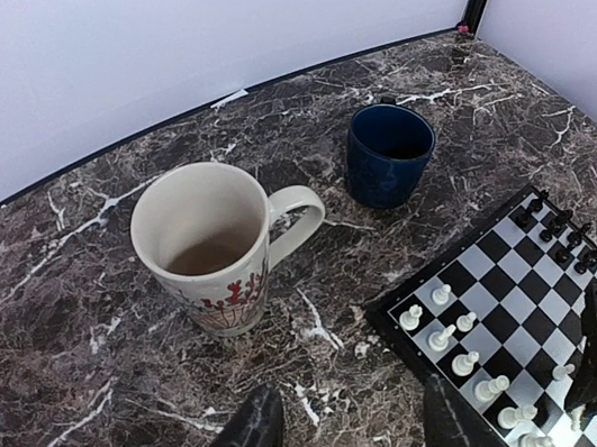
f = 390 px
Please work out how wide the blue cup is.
8.0 centimetres
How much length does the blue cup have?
11.3 centimetres
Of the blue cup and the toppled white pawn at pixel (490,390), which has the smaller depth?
the toppled white pawn
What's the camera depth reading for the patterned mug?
29.4 centimetres
